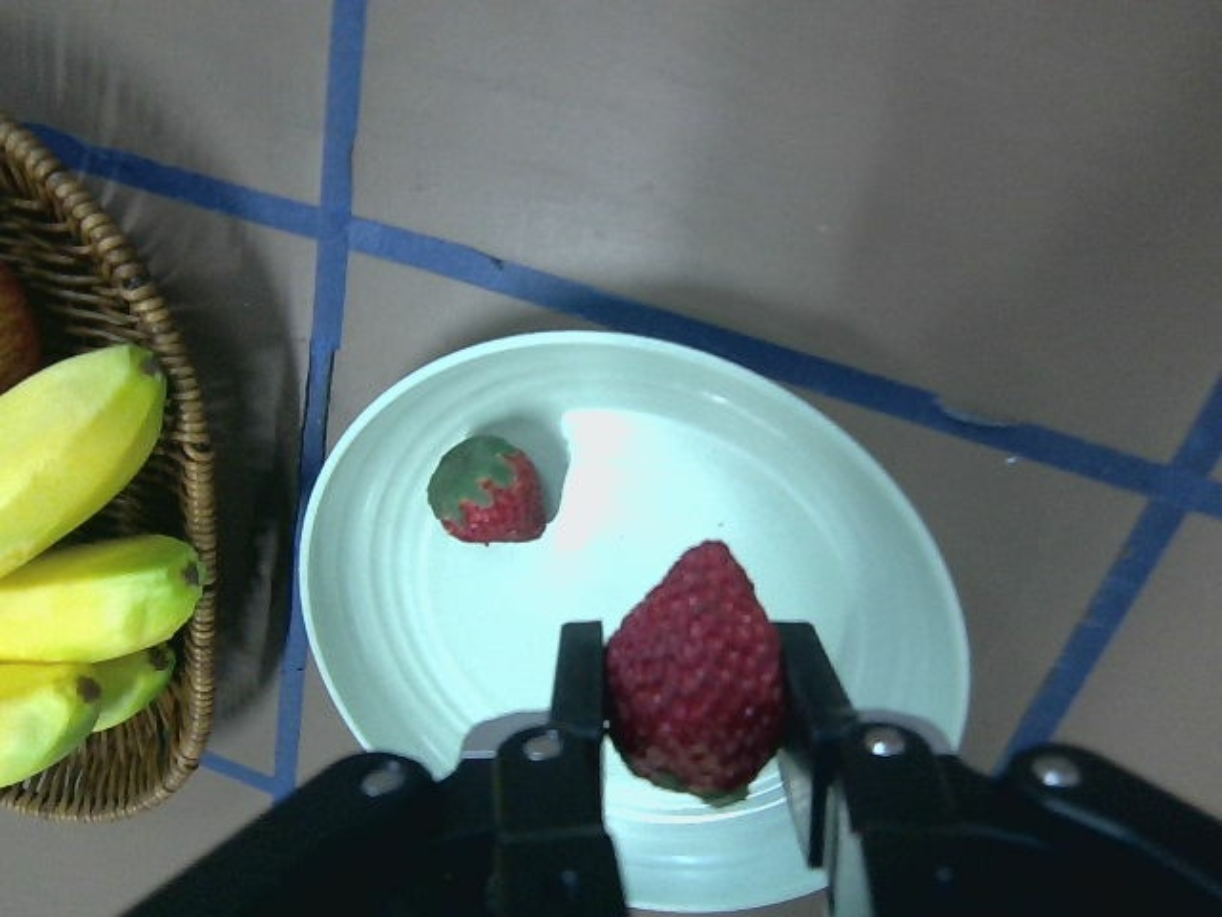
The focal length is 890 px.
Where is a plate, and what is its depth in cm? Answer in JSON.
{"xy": [663, 447], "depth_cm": 24.9}
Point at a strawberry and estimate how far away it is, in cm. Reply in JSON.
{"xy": [694, 654], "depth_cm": 13.1}
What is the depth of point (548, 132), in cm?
23.1
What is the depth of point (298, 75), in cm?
24.2
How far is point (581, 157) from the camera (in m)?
0.23
